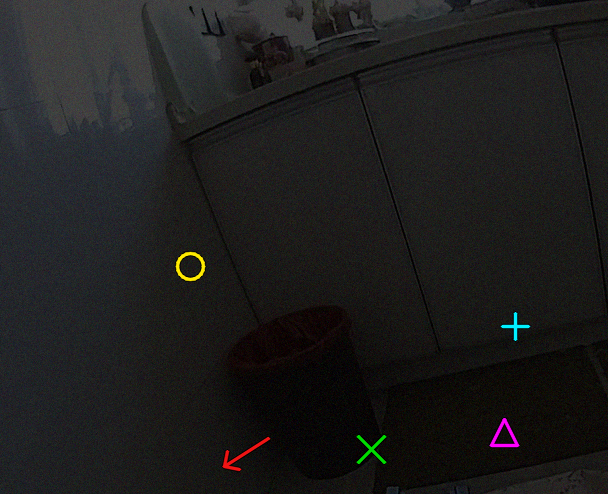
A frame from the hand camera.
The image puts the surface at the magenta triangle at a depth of 94.3 cm.
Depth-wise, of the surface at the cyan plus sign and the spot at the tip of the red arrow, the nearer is the spot at the tip of the red arrow.
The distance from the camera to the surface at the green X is 105.0 cm.
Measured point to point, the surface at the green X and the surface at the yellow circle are 54.4 cm apart.
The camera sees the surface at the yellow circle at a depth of 107.4 cm.
